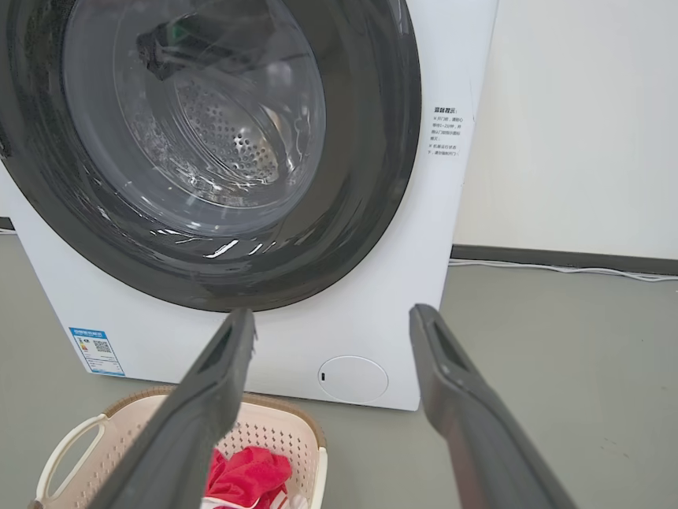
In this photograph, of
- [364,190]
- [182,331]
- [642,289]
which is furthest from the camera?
[642,289]

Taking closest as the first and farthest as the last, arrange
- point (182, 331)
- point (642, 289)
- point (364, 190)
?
point (364, 190) < point (182, 331) < point (642, 289)

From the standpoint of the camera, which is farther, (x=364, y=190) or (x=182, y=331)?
(x=182, y=331)

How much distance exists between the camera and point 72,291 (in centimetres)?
60.7

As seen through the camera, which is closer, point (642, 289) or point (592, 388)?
point (592, 388)

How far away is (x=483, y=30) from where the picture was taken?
0.348m

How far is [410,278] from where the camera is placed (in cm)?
49.8

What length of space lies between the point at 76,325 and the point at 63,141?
34.2cm

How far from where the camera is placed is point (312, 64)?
0.398m

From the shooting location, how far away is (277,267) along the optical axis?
0.493 m

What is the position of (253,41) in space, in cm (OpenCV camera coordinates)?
(-9.2, -22.9, 41.1)

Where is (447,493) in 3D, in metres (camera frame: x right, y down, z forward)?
(0.150, 0.330, 0.540)

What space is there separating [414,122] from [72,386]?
2.439ft

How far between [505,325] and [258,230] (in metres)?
0.594

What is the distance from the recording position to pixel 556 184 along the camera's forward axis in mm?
882

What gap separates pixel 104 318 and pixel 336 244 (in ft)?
1.436

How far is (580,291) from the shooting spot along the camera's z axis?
0.923 meters

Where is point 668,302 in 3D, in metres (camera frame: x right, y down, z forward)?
(0.743, 0.109, 0.885)

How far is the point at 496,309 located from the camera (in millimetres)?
873

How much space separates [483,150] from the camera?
85.2 centimetres

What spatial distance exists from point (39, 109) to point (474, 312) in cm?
83.3

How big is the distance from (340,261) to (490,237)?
63.6 cm
